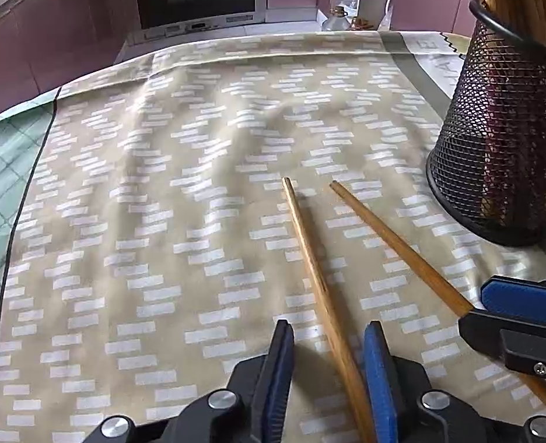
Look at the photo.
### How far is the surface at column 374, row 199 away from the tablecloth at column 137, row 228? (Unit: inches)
4.5 inches.

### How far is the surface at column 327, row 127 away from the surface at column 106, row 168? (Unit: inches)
5.1 inches.

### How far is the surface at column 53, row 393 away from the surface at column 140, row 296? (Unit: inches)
2.2 inches.

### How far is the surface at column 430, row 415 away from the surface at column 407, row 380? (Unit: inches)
0.7 inches.

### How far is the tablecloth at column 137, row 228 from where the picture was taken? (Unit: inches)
6.4 inches.

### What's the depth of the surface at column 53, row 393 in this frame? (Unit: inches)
4.4 inches.

